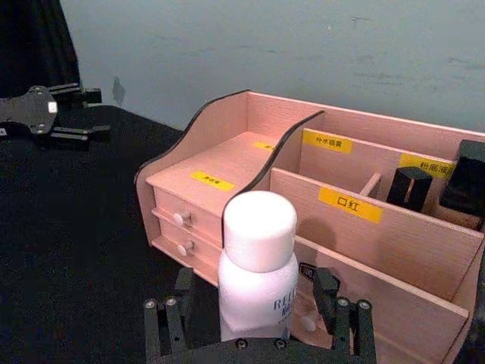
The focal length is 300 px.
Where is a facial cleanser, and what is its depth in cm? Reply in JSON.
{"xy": [257, 280], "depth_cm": 14.3}
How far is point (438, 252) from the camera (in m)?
0.206
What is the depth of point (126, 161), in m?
0.523
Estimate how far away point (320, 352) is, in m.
0.100
